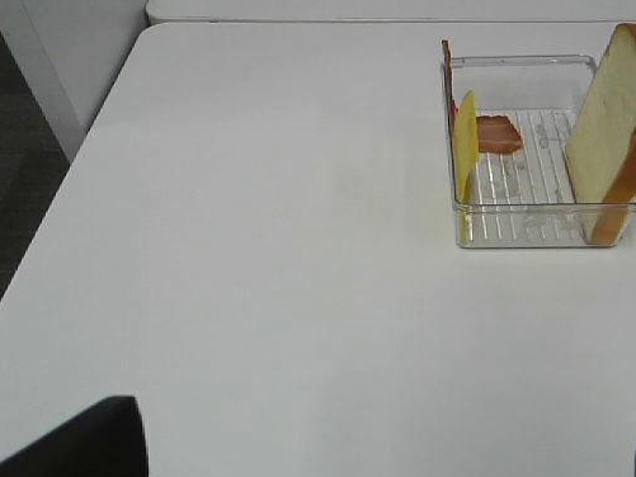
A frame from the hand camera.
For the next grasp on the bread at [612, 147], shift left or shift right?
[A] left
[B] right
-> [B]
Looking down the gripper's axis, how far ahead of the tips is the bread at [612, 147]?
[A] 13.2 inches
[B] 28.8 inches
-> [A]
